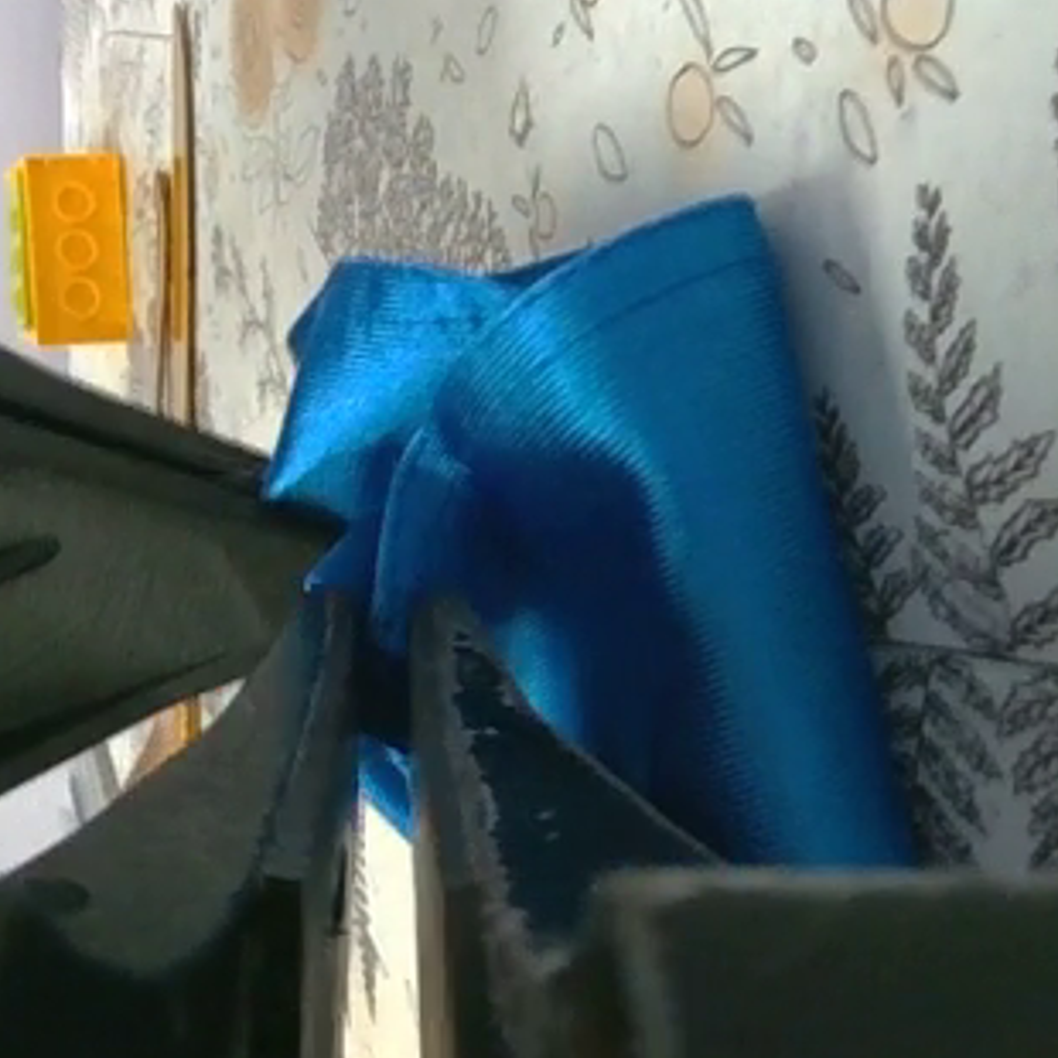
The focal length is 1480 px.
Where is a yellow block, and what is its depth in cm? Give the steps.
Pixel: (63, 189)
Edge pixels: (67, 155), (73, 342)
Size in the image = √((73 - 67)² + (342 - 155)²) = 187 px
Real size ≈ 6.3 cm
Distance from the camera = focal length · real size / size in the image = 1480 · 6.3 / 187 = 49.9 cm
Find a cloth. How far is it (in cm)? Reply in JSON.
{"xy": [544, 435], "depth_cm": 13.2}
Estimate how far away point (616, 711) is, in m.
0.130
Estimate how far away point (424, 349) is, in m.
0.147
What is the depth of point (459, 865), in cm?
7.9
